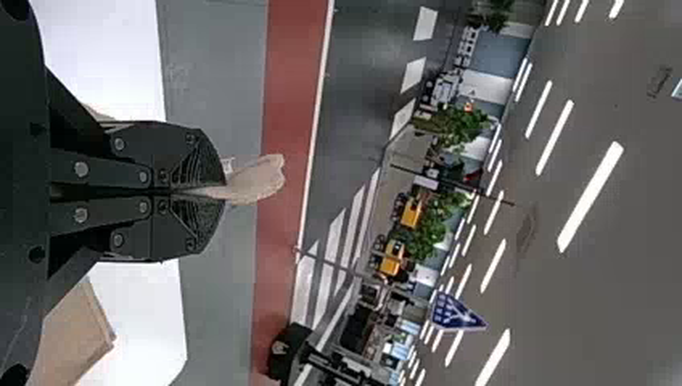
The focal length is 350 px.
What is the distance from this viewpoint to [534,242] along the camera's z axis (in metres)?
4.976

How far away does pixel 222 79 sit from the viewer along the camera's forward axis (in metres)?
1.919

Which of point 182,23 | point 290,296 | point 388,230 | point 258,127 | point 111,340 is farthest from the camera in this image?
point 388,230

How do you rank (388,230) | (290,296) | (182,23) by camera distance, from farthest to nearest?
1. (388,230)
2. (290,296)
3. (182,23)

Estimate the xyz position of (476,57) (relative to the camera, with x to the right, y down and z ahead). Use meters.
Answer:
(5.126, -5.084, 13.092)

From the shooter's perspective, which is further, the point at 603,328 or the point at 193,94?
the point at 603,328

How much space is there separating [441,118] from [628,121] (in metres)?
5.755

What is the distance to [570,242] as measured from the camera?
12.280 feet

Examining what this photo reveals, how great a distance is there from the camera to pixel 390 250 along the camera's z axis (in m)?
8.269

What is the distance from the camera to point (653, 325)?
2.125 metres

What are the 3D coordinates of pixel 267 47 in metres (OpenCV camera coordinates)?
(-0.466, -0.915, 2.203)

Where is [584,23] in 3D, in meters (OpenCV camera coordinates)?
(4.438, -3.070, 6.284)

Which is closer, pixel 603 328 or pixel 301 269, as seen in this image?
pixel 603 328

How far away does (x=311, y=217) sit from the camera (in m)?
4.011

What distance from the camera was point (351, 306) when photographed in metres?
8.982

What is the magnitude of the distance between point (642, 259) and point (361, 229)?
484.5cm

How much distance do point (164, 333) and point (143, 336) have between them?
6.7cm

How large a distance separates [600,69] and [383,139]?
3.276m

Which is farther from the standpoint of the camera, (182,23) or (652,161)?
(652,161)

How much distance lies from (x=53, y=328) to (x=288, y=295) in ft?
12.574

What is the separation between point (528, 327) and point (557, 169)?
7.616 ft

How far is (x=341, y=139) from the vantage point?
4162mm

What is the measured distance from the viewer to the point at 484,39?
12.847m
